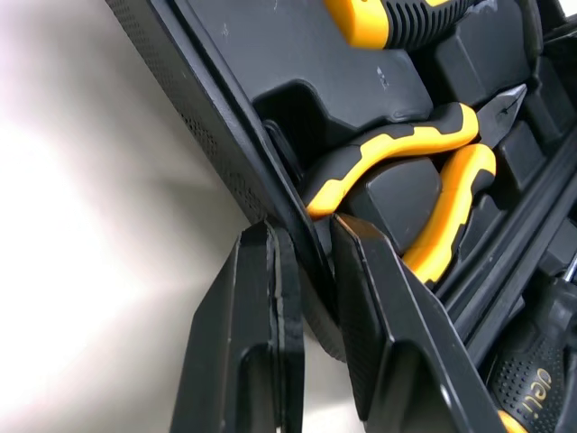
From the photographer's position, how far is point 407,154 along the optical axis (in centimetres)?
12.1

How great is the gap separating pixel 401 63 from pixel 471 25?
0.158 ft

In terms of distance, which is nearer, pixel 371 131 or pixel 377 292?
pixel 377 292

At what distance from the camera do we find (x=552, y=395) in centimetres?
11.2

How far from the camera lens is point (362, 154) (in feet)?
0.353

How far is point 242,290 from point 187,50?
60 mm

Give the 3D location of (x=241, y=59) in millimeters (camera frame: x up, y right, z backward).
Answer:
(42, -13, -97)

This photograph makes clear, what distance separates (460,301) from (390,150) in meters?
0.053

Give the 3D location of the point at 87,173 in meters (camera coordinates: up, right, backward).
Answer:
(0.013, -0.062, -0.109)

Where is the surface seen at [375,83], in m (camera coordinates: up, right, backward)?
(0.046, 0.030, -0.123)

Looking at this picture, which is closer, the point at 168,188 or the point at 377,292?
the point at 377,292

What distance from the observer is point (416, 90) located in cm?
13.4

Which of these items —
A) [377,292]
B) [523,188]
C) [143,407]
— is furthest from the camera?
[523,188]

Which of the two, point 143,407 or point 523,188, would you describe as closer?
point 143,407

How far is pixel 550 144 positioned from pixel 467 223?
90 millimetres

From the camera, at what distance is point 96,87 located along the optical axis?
0.118 m

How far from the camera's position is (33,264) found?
3.81 inches

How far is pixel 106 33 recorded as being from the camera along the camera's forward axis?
126mm

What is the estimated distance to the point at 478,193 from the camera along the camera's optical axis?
135 millimetres

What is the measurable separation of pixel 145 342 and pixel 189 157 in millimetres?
59

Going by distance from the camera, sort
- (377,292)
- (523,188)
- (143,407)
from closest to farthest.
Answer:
(377,292), (143,407), (523,188)

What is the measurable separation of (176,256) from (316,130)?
5.8 centimetres

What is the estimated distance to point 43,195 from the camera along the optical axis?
0.103 metres
